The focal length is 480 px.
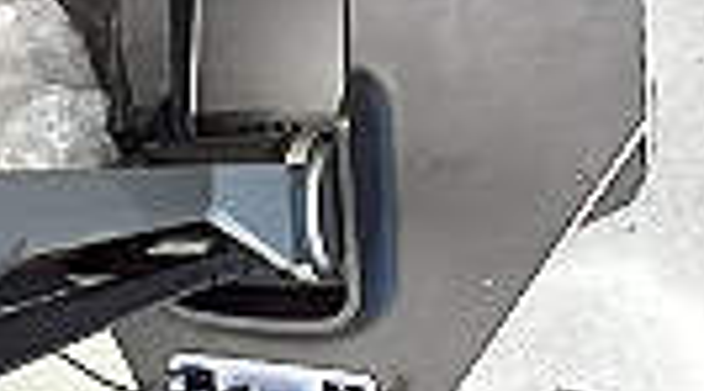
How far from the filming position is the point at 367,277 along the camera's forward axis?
0.395 m

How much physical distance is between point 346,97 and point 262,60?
13.5 cm

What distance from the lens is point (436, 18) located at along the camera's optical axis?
38.6 centimetres

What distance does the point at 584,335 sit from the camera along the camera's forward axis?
680mm

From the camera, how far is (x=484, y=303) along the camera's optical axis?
0.382 metres

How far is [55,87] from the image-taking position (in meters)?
0.318

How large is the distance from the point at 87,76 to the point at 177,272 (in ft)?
0.619

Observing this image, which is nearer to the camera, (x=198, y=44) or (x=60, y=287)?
(x=60, y=287)

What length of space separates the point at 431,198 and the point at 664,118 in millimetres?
395

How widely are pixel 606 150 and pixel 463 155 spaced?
0.336 feet

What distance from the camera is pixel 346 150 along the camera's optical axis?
0.371 meters

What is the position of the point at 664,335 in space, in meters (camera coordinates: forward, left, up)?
(0.649, -0.416, -0.187)

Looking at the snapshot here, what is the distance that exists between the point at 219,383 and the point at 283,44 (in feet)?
1.124

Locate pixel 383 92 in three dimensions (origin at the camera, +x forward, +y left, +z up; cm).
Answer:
(39.5, -2.6, 8.6)

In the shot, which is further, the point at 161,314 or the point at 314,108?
the point at 161,314

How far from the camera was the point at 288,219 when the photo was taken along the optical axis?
334mm

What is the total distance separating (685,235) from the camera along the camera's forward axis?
617 mm

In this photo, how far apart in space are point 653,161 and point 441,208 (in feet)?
1.257

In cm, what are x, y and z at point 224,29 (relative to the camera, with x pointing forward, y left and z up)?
(49.2, 13.2, 17.4)

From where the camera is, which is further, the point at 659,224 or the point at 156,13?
the point at 659,224

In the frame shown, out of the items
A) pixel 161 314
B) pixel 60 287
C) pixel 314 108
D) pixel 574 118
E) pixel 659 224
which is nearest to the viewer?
pixel 60 287

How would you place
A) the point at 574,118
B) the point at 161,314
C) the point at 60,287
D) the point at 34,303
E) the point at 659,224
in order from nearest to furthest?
the point at 34,303, the point at 60,287, the point at 574,118, the point at 161,314, the point at 659,224

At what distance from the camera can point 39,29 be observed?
0.311 metres
